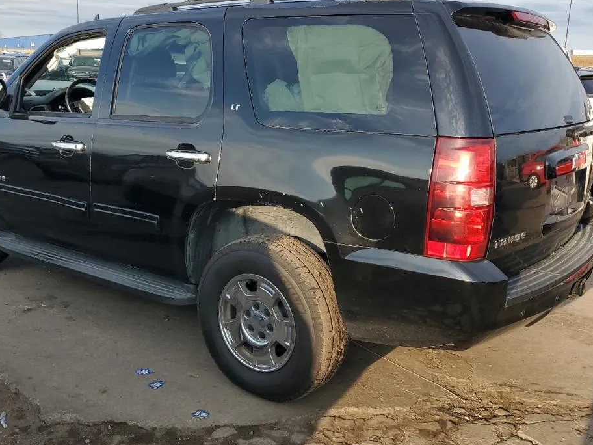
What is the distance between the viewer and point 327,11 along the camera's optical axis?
313 centimetres

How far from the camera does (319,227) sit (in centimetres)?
307

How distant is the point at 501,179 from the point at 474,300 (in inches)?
20.9

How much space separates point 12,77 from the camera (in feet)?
15.1

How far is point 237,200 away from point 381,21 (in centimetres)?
112

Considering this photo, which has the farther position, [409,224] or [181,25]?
[181,25]

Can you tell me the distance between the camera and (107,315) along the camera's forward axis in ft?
14.8

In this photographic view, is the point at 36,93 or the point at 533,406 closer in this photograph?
the point at 533,406

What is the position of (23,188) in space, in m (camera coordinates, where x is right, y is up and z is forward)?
(-1.90, 0.24, 4.39)

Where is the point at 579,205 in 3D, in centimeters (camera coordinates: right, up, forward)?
(157, 10, 373)

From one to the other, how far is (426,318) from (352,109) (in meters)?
1.00

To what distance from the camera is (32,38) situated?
184 ft

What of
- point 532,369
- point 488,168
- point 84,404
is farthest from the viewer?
point 532,369

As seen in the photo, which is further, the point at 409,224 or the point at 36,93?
the point at 36,93

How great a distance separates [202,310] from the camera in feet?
11.4

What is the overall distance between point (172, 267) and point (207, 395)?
77 centimetres

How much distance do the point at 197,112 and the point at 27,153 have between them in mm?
1529

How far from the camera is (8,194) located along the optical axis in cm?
451

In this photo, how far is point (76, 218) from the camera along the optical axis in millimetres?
4121

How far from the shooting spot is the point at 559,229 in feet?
11.3

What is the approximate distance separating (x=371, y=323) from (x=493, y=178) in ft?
2.80

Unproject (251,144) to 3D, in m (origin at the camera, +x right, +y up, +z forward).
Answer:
(-0.23, 0.39, 3.24)

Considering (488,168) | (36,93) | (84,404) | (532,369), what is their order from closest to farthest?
1. (488,168)
2. (84,404)
3. (532,369)
4. (36,93)
